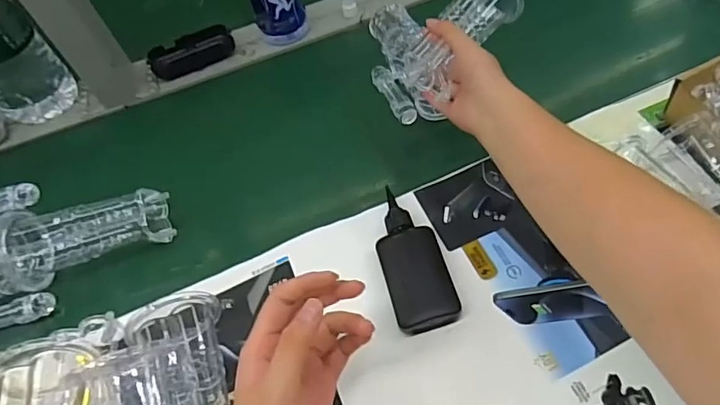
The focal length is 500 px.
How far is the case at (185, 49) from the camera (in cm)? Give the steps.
Edges: (150, 69), (232, 36)
Actual size: about 12.0 cm
Size in pixels = sqrt((232 - 150)^2 + (69 - 36)^2) = 88 px
Depth = focal length * actual size / size in pixels = 500 * 12.0 / 88 = 68.2 cm
